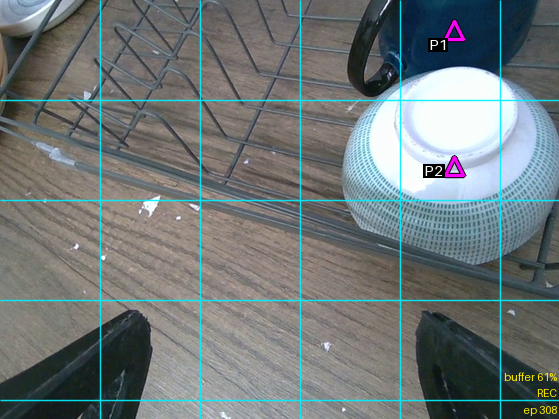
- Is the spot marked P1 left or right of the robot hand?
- From what I can see, right.
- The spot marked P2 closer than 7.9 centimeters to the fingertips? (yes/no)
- No.
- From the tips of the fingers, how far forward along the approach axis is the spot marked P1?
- Estimated 13.0 centimeters.
